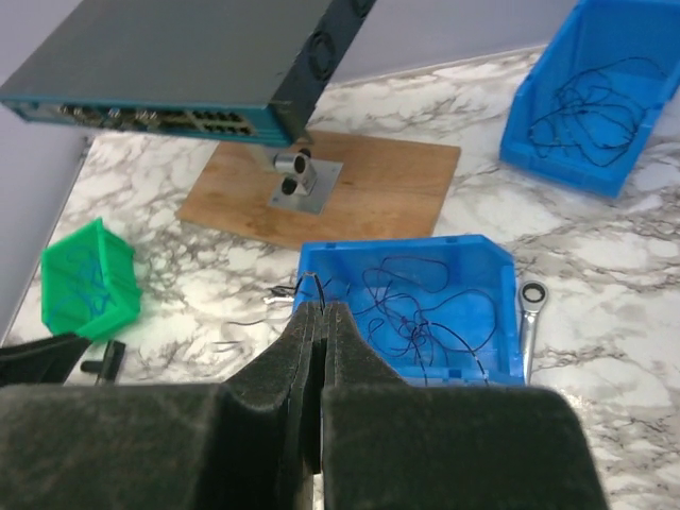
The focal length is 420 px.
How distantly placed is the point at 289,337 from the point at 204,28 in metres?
0.384

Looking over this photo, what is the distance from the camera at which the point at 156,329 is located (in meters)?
0.647

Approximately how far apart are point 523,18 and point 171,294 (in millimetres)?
712

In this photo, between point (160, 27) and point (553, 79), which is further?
point (553, 79)

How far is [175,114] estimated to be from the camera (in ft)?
1.163

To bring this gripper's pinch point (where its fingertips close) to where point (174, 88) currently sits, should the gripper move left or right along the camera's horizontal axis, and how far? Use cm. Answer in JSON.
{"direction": "left", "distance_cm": 13.7}

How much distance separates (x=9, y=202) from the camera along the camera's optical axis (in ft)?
2.677

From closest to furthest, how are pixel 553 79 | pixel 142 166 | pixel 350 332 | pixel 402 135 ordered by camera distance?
pixel 350 332
pixel 553 79
pixel 402 135
pixel 142 166

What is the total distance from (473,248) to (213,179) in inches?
19.42

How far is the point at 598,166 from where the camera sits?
21.39 inches

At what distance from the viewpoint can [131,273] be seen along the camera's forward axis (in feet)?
2.292

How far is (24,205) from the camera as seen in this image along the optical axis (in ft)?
2.771

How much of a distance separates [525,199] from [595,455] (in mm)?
316

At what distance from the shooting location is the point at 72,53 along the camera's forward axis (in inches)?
18.90

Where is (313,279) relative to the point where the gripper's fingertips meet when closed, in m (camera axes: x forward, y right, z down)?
(0.337, -0.027, 0.007)

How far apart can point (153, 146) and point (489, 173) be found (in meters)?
0.668

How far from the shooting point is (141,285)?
69.8 centimetres

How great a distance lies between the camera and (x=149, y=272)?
2.314ft

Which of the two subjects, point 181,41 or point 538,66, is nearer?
point 181,41

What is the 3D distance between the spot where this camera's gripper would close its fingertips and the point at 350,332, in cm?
4.1

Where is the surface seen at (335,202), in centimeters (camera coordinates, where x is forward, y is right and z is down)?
(64.0, -1.2, -8.4)

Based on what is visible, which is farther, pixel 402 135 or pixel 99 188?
pixel 99 188

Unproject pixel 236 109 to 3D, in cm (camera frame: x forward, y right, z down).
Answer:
(30.9, -7.9, -11.0)

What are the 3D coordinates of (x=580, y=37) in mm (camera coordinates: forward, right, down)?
(578, 334, -308)

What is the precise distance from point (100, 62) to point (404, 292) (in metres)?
0.436

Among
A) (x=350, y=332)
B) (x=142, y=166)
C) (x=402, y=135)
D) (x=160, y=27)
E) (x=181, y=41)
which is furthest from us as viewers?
(x=142, y=166)

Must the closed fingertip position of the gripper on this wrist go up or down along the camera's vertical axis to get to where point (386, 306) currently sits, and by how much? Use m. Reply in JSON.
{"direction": "down", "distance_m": 0.045}
